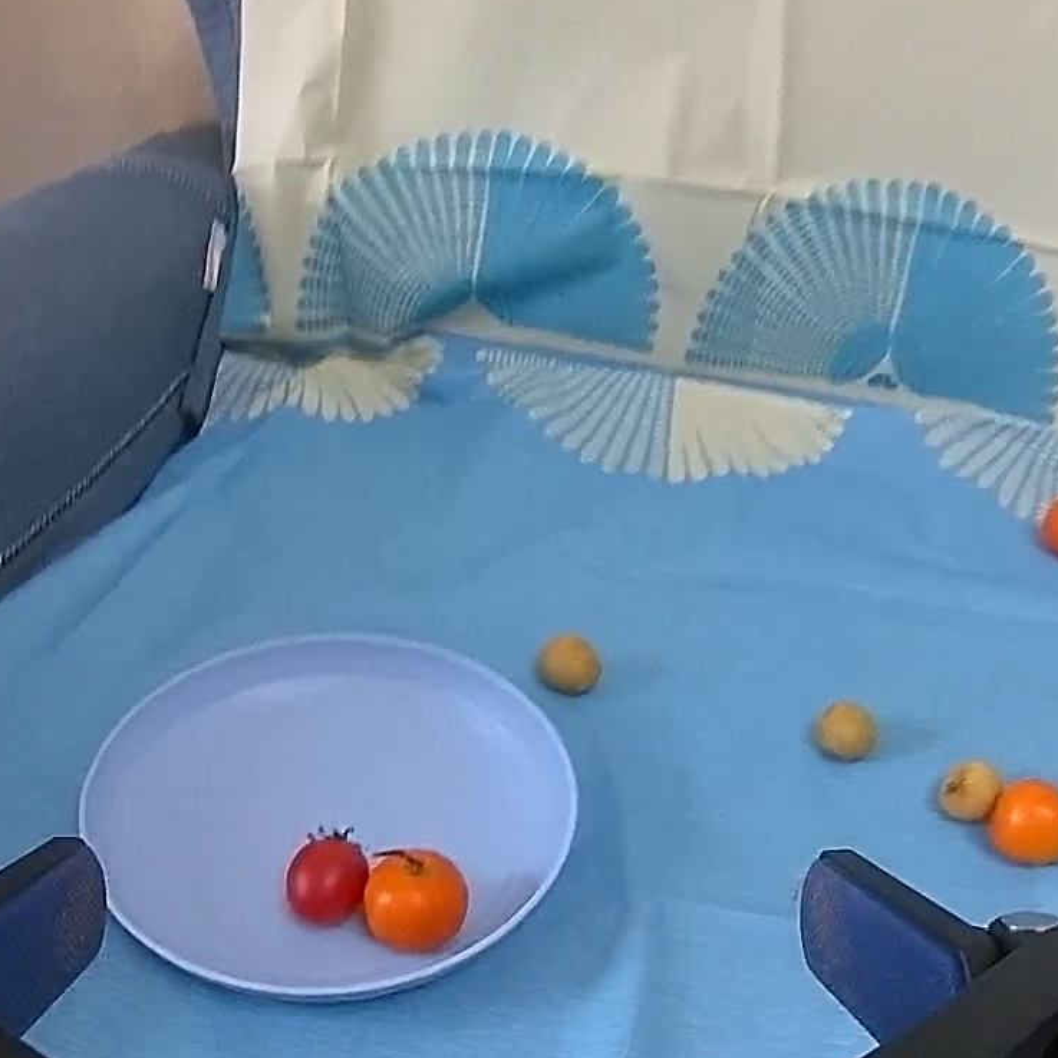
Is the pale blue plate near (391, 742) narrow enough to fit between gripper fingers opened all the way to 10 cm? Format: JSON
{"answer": false}
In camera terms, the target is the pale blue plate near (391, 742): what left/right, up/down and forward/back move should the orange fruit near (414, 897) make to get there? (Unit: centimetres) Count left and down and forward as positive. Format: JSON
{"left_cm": 1.3, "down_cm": -4.2, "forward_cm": 9.4}
